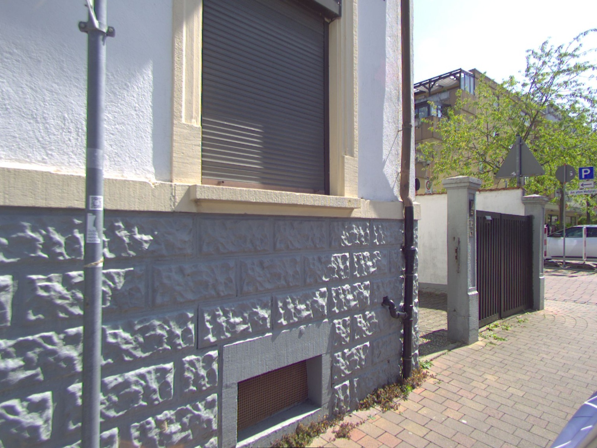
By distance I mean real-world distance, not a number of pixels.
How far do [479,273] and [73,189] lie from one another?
4711 mm

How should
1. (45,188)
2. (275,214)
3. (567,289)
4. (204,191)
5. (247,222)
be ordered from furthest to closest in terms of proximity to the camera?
(567,289) > (275,214) > (247,222) > (204,191) > (45,188)

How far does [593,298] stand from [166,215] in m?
8.81

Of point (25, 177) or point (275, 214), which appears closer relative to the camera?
point (25, 177)

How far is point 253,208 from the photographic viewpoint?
222 centimetres

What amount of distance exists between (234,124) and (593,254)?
16084 mm

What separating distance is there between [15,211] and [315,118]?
1.96m

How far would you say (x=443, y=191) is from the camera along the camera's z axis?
23656 mm

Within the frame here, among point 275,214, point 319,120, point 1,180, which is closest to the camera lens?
point 1,180

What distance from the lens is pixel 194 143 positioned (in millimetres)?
2045

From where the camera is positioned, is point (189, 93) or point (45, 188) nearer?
point (45, 188)

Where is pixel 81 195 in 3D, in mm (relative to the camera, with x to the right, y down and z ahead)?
(-957, -122, 1630)

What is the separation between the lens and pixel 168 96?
6.42ft

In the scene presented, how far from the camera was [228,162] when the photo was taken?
2.29 metres

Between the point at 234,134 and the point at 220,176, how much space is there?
273 mm

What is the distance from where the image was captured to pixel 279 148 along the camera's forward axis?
258 cm

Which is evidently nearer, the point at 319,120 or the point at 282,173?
the point at 282,173

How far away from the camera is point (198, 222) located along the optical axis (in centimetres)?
200

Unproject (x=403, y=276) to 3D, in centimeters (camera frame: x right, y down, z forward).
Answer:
(234, 112, 825)

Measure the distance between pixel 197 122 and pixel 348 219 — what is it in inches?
52.7

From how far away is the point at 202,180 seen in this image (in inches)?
81.9

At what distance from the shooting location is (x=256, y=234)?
2.25 metres

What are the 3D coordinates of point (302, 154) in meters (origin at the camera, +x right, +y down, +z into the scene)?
(0.03, -0.49, 2.71)
